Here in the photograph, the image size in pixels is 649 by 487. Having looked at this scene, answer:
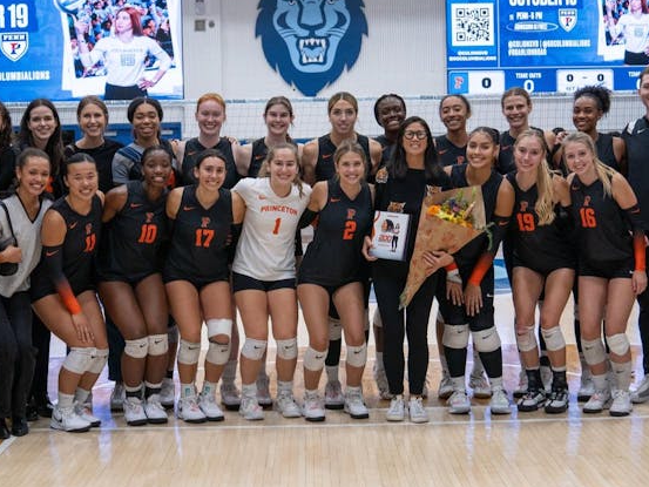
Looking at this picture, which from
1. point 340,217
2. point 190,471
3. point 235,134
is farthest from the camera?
point 235,134

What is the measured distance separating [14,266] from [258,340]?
51.9 inches

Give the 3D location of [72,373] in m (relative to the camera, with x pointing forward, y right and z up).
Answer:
(5.31, -1.30, -0.67)

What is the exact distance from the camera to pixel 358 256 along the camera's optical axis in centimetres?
557

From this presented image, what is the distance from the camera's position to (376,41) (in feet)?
58.6

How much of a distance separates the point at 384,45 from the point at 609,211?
12.8 m

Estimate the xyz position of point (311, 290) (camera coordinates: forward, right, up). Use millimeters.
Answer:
(5512, -69, -250)

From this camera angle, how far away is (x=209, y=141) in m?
5.96

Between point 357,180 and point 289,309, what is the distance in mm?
775

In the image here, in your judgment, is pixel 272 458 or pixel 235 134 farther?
pixel 235 134

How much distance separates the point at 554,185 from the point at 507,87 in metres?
12.0

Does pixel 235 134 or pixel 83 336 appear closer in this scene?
pixel 83 336

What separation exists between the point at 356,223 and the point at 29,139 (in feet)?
6.03

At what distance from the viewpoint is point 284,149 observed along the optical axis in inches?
214

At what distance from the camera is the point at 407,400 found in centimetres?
572

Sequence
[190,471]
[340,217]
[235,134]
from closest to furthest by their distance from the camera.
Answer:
[190,471] → [340,217] → [235,134]

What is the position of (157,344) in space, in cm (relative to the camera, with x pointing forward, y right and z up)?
(548, -88, -54)

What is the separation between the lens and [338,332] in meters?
5.97

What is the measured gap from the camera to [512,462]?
4.73 metres

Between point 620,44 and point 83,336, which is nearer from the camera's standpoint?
point 83,336

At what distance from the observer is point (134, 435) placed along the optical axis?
529cm

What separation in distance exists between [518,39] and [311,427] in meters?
13.1

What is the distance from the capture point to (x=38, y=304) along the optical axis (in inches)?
208
